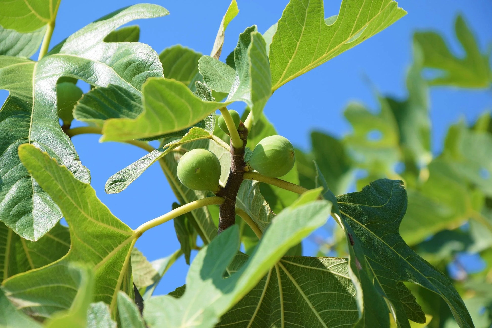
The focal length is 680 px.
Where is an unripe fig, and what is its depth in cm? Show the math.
Position in the image: (273, 157)
Edges: (248, 164), (293, 150)
Size in the image = √((293 - 248)² + (164 - 150)²) = 47 px
True size ≈ 3.4 cm
Depth = focal length · true size / size in the image = 680 · 3.4 / 47 = 49.2 cm
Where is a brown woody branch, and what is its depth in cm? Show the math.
Position in the image: (232, 183)
Edges: (220, 232), (243, 124)
Size in the image = √((243 - 220)² + (232 - 124)²) = 110 px
True size ≈ 8.3 cm
Depth = focal length · true size / size in the image = 680 · 8.3 / 110 = 51.3 cm
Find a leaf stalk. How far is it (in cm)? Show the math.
Position in the image: (179, 212)
Edges: (135, 231), (220, 196)
Size in the image = √((220 - 135)² + (231 - 196)²) = 92 px
True size ≈ 6.8 cm
Depth = focal length · true size / size in the image = 680 · 6.8 / 92 = 50.3 cm
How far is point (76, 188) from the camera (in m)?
0.475
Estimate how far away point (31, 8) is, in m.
0.613
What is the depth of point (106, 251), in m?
0.489
